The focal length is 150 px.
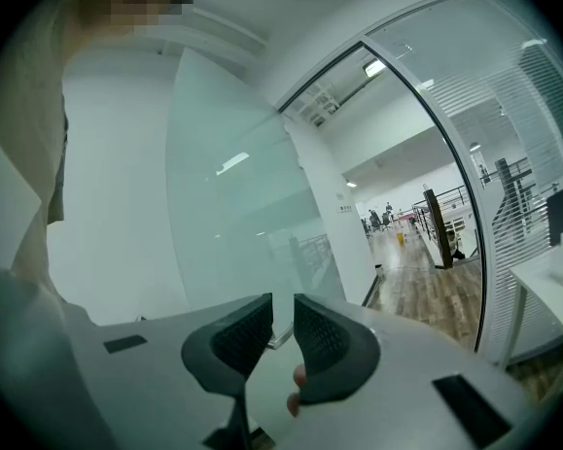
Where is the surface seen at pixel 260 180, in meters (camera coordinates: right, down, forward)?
(-0.094, -0.195, 0.622)

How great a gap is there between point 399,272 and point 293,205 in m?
2.727

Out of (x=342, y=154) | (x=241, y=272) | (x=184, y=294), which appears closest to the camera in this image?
(x=184, y=294)

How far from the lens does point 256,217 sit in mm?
540

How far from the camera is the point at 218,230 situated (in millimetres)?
411

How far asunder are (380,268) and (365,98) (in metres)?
3.135

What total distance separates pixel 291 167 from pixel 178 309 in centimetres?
86.6

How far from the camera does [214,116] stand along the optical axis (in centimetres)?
52.7

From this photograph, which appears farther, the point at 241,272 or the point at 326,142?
the point at 326,142

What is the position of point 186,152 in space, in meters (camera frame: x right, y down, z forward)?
(-0.308, -0.234, 0.396)

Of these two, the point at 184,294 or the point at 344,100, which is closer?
the point at 184,294

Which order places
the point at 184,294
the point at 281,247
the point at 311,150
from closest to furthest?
the point at 184,294, the point at 281,247, the point at 311,150

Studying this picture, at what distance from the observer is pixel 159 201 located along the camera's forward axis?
12.23 inches

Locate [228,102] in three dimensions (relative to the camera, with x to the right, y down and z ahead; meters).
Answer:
(-0.288, -0.656, 0.622)

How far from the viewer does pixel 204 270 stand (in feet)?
1.138

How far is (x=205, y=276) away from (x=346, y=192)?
2.526m

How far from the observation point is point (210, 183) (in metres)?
0.435

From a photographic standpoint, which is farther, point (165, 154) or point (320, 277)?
point (320, 277)

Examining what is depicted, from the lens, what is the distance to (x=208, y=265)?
0.359 metres

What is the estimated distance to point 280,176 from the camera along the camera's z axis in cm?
75.0

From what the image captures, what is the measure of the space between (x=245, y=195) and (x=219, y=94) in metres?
0.616

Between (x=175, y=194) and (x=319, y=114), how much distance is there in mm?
2879

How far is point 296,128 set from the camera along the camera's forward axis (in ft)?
5.886
